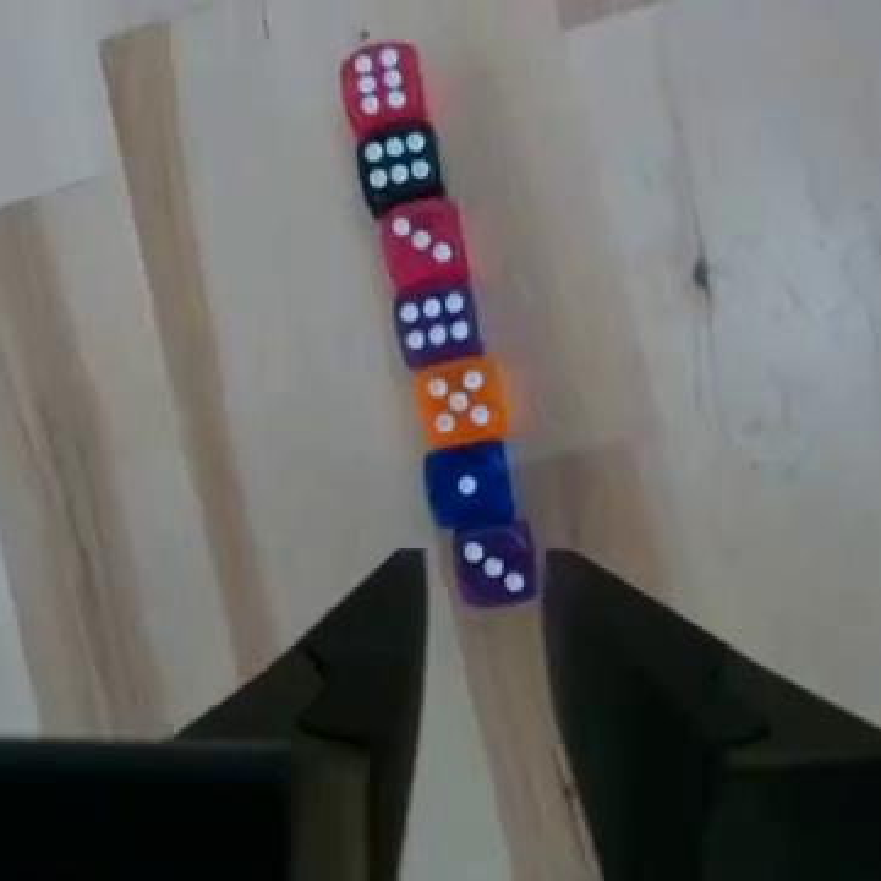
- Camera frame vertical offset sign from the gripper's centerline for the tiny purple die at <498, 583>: down
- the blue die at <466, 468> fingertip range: 1.1 inches
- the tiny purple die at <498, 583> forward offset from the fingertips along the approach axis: 0.7 inches
